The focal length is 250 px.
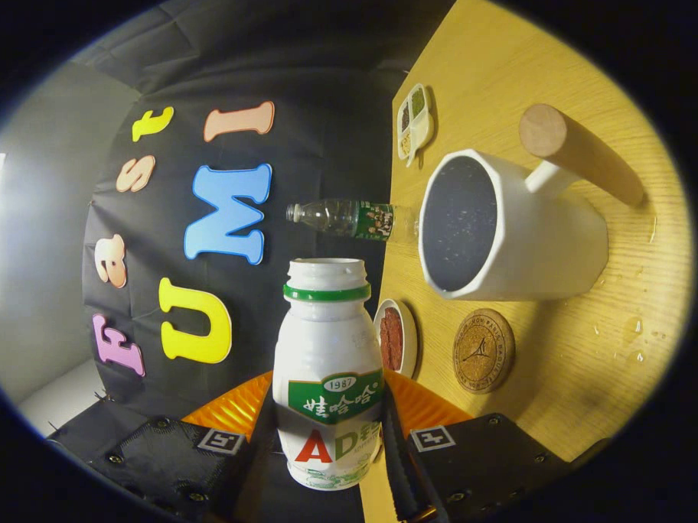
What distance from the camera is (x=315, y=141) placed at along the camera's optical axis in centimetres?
73.0

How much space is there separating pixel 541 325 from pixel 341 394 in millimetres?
170

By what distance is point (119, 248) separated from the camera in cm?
69.7

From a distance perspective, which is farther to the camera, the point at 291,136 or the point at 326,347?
the point at 291,136

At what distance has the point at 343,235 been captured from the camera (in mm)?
408

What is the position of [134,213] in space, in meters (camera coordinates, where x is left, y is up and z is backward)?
(0.830, 0.229, -0.695)

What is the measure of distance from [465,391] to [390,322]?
0.704 ft

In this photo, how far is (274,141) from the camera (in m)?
0.719

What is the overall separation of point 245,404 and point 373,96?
3.270 feet

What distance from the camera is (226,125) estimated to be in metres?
0.692

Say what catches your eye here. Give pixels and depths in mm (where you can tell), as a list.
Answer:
- little divided tray (414, 122): 482 mm
- clear plastic water bottle (344, 218)
- wooden table (523, 78)
- white cup (546, 238): 93 mm
- white bottle (328, 368): 92 mm
- round cork coaster (483, 350): 207 mm

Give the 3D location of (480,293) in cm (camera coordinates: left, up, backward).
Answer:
(-6.3, -1.7, -10.8)

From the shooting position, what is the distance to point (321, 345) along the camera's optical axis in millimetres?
95

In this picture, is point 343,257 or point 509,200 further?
point 343,257

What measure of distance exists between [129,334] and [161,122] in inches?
40.93

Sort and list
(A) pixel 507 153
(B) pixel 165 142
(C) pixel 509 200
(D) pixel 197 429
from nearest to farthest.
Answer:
(D) pixel 197 429 < (C) pixel 509 200 < (A) pixel 507 153 < (B) pixel 165 142

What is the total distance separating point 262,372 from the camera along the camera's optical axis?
2.486 ft

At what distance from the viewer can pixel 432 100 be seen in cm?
39.8
